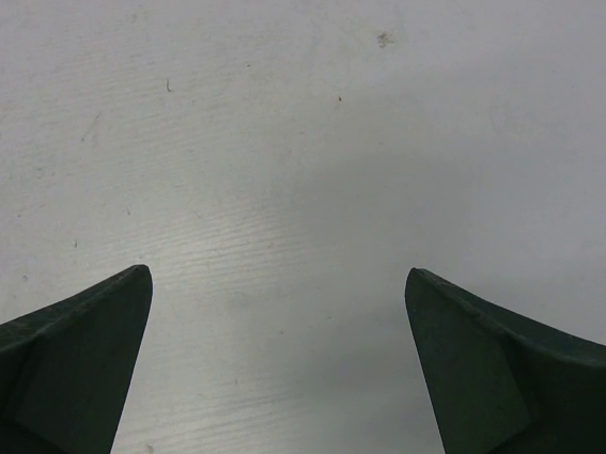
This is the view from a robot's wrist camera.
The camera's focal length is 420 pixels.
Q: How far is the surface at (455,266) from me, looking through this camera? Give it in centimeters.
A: 25.3
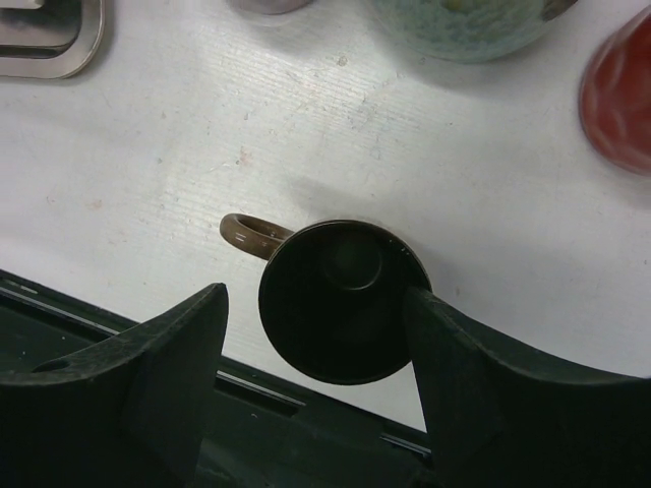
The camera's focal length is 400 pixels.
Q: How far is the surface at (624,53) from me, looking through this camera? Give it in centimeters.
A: 16.8
